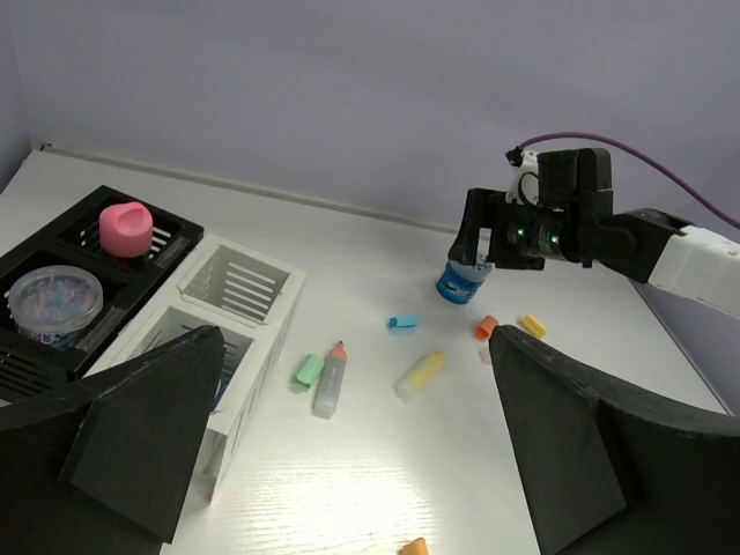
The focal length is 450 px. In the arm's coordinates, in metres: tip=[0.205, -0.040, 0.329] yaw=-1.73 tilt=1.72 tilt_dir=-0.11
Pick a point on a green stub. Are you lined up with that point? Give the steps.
Green stub: pixel (309, 369)
Spot straight below the gripper: below the image
Offset right in the image: about 0.038 m
Offset up in the image: about 0.218 m
Image right, in the arm's axes = (cos(yaw), sin(yaw)) = (cos(-1.73), sin(-1.73)) = (-0.159, -0.987)
Image up, in the arm's axes = (-sin(yaw), cos(yaw)) = (0.987, -0.159)
Move = offset right * image right + offset up * image up = 0.038 * (-0.159, -0.987) + 0.218 * (0.987, -0.159) = (0.209, -0.072) m
Goal = tip + move = (0.205, -0.040) + (0.209, -0.072) = (0.414, -0.112) m
Length of the move = sqrt(0.209^2 + (-0.072)^2) = 0.221 m
Lined up (within 0.02 m)? 0.221 >= 0.02, so no
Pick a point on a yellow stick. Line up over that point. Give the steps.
Yellow stick: pixel (421, 372)
Spot straight below the gripper: below the image
Offset right in the image: about 0.184 m
Offset up in the image: about 0.255 m
Image right, in the arm's axes = (cos(yaw), sin(yaw)) = (cos(-1.73), sin(-1.73)) = (-0.159, -0.987)
Image up, in the arm's axes = (-sin(yaw), cos(yaw)) = (0.987, -0.159)
Move = offset right * image right + offset up * image up = 0.184 * (-0.159, -0.987) + 0.255 * (0.987, -0.159) = (0.222, -0.222) m
Goal = tip + move = (0.205, -0.040) + (0.222, -0.222) = (0.427, -0.262) m
Length of the move = sqrt(0.222^2 + (-0.222)^2) = 0.314 m
Lined up before moving (within 0.02 m)? 0.314 >= 0.02, so no
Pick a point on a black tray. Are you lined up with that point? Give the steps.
Black tray: pixel (168, 237)
Spot straight below the gripper: below the image
Offset right in the image: about -0.134 m
Offset up in the image: about 0.262 m
Image right, in the arm's axes = (cos(yaw), sin(yaw)) = (cos(-1.73), sin(-1.73)) = (-0.159, -0.987)
Image up, in the arm's axes = (-sin(yaw), cos(yaw)) = (0.987, -0.159)
Move = offset right * image right + offset up * image up = -0.134 * (-0.159, -0.987) + 0.262 * (0.987, -0.159) = (0.280, 0.091) m
Goal = tip + move = (0.205, -0.040) + (0.280, 0.091) = (0.485, 0.051) m
Length of the move = sqrt(0.280^2 + 0.091^2) = 0.294 m
Lined up (within 0.02 m)? 0.294 >= 0.02, so no
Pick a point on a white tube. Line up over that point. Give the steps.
White tube: pixel (330, 382)
Spot straight below the gripper: below the image
Offset right in the image: about 0.065 m
Offset up in the image: about 0.210 m
Image right, in the arm's axes = (cos(yaw), sin(yaw)) = (cos(-1.73), sin(-1.73)) = (-0.159, -0.987)
Image up, in the arm's axes = (-sin(yaw), cos(yaw)) = (0.987, -0.159)
Move = offset right * image right + offset up * image up = 0.065 * (-0.159, -0.987) + 0.210 * (0.987, -0.159) = (0.197, -0.098) m
Goal = tip + move = (0.205, -0.040) + (0.197, -0.098) = (0.402, -0.138) m
Length of the move = sqrt(0.197^2 + (-0.098)^2) = 0.220 m
Lined up before moving (within 0.02 m)? 0.220 >= 0.02, so no
